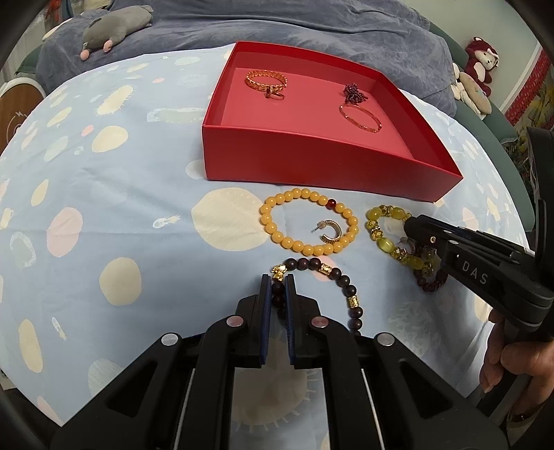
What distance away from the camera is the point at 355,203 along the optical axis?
168 millimetres

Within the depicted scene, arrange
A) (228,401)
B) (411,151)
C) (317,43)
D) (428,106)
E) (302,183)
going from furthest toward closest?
(317,43)
(428,106)
(411,151)
(302,183)
(228,401)

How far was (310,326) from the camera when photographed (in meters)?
0.076

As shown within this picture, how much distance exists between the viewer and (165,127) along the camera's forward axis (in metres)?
0.173

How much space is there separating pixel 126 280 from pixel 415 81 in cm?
122.9

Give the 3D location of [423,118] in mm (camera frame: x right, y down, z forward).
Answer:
(185, -135, 198)

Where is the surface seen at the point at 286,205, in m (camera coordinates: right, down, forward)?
(0.006, -0.014, 0.156)

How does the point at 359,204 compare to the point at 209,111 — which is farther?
the point at 359,204

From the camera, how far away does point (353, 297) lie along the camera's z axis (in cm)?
12.9

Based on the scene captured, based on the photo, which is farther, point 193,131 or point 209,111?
point 193,131

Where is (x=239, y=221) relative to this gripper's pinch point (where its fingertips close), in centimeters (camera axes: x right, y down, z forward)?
(-2.6, -3.7, 1.2)

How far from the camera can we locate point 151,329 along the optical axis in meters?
0.099

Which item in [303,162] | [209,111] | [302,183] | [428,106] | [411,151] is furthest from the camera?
[428,106]

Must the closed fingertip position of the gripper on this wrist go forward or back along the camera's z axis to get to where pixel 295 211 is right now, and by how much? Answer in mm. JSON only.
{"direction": "forward", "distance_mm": 24}

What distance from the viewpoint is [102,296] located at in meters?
0.099

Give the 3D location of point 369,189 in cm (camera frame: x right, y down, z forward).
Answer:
(7.9, -3.1, 17.1)

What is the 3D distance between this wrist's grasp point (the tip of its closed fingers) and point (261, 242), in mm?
27

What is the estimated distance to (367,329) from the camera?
12.3 centimetres

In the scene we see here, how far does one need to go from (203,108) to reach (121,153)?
99 millimetres

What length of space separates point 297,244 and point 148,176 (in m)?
0.128

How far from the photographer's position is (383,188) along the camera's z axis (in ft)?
0.558

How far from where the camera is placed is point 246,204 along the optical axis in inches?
5.88

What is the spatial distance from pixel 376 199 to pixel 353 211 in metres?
0.032

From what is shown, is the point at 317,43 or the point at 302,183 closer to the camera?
the point at 302,183

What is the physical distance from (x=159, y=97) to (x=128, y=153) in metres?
0.103

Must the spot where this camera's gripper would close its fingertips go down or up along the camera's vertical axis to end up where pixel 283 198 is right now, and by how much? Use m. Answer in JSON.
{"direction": "up", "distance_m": 0.054}
